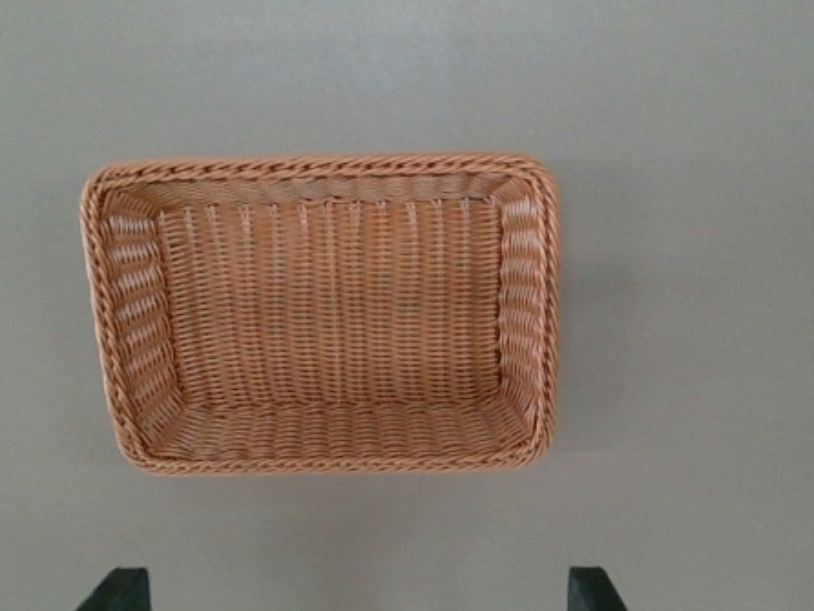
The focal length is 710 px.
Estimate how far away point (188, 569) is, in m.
0.65
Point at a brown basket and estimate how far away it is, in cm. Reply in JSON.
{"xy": [309, 312], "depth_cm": 58.4}
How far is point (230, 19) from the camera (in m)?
0.53
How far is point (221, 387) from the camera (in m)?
0.60
